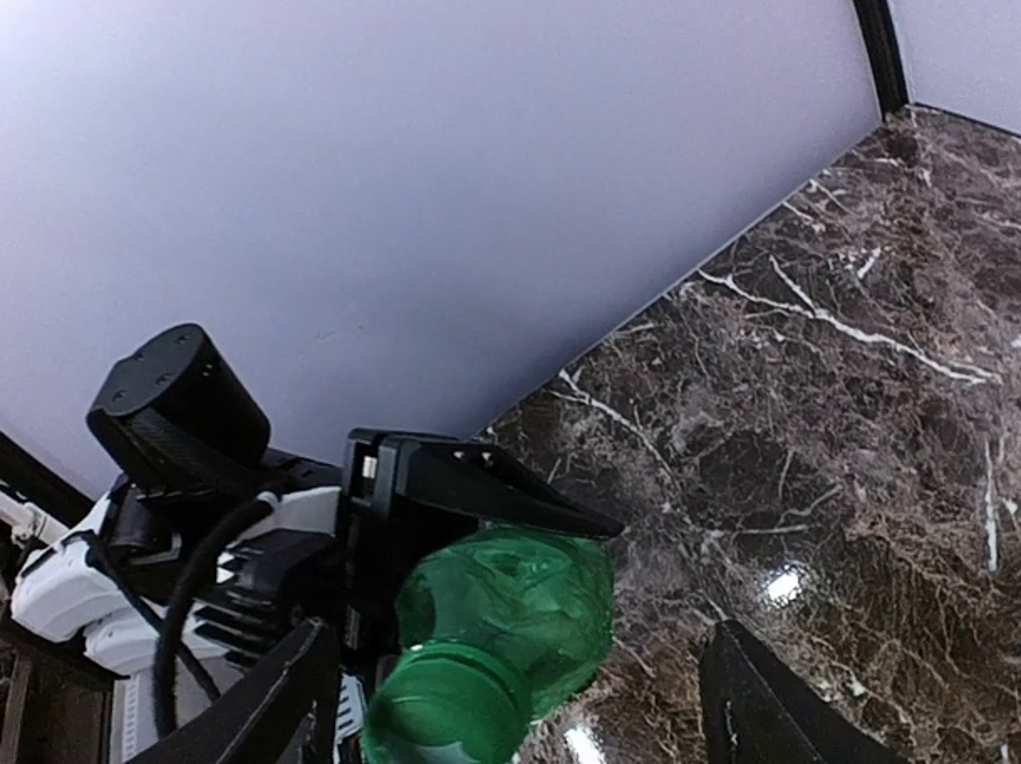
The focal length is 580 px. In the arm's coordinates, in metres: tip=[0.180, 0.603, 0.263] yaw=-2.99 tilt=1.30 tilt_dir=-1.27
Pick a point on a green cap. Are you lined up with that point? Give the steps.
Green cap: at (453, 704)
Spot straight below the gripper: (754, 754)
Offset right in the picture ~ -0.014 m
Offset up in the picture ~ -0.008 m, after correcting for the viewing angle (in raw pixels, the point is above the landing spot)
Picture right, in the arm's axes = (cos(yaw), sin(yaw)) = (cos(-2.99), sin(-2.99)) = (-0.989, -0.151)
Picture up, in the arm's axes = (-sin(yaw), cos(yaw)) = (0.151, -0.989)
Move = offset right * picture right + offset up * picture up = -0.014 * (-0.989, -0.151) + (-0.008) * (0.151, -0.989) = (0.013, 0.010) m
Goal = tip + move = (0.180, 0.603) + (0.013, 0.010) = (0.193, 0.613) m
Length of the move = sqrt(0.013**2 + 0.010**2) = 0.016 m
Lined up (within 0.02 m)? 0.016 < 0.02, so yes
